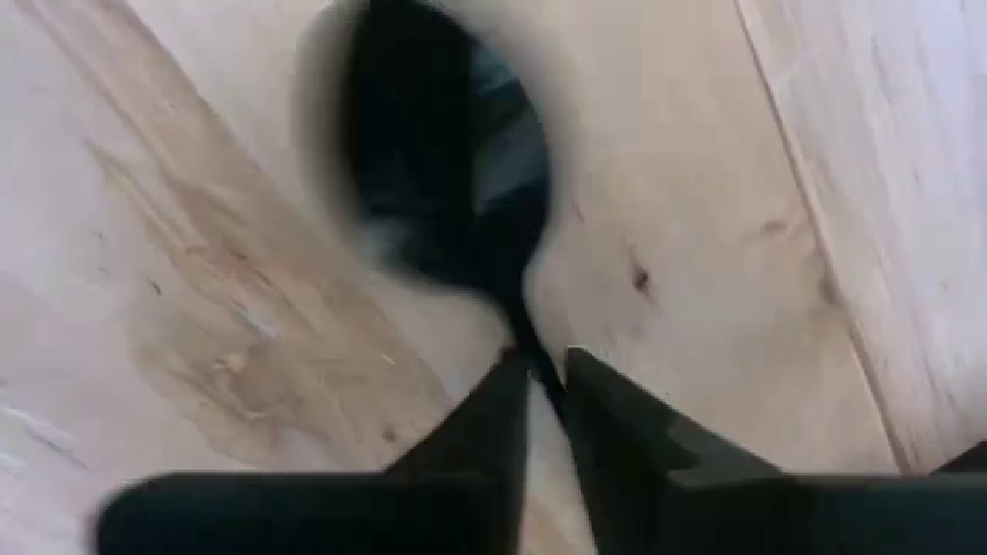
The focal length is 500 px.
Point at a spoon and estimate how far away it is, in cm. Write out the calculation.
Pixel: (440, 128)
Edge pixels: (358, 215), (547, 203)
Span in pixels = √((547 − 358)² + (215 − 203)²) = 189 px
Actual span ≈ 3.6 cm
Distance from the camera = focal length × actual span ÷ span in pixels = 500 × 3.6 ÷ 189 = 9.5 cm
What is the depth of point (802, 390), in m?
0.13
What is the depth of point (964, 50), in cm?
10.6
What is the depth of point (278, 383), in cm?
10.2
